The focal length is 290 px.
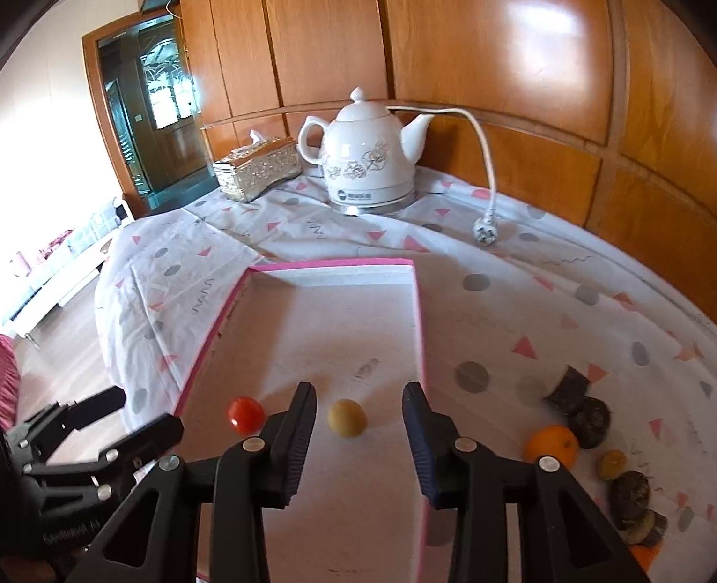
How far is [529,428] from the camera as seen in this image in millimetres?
172

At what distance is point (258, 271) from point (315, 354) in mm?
126

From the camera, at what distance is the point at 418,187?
46.9 cm

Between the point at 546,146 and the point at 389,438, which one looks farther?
the point at 546,146

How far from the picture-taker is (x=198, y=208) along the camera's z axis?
59.1 cm

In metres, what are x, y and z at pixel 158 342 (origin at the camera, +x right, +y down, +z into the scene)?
(-0.235, 0.055, 0.274)

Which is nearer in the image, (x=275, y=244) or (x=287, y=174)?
(x=275, y=244)

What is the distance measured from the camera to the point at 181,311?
0.311 m

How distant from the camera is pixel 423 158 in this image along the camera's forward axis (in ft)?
1.552

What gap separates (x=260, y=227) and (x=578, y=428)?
48.3cm

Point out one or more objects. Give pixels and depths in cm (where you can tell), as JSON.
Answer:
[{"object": "red tomato", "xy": [245, 414], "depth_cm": 17.9}, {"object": "pink-rimmed tray", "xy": [414, 323]}, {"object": "yellow fruit", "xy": [347, 418], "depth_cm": 17.1}, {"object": "tablecloth", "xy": [505, 286], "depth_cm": 27.9}]

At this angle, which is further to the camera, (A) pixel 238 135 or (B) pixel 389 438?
(A) pixel 238 135

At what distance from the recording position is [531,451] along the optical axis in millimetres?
146

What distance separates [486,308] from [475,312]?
14 mm

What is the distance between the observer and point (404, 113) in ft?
1.445

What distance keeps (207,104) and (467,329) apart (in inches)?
52.98

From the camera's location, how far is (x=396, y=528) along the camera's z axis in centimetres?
13.1

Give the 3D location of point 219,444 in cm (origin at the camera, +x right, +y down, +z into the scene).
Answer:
(-10.9, 11.7, 18.2)
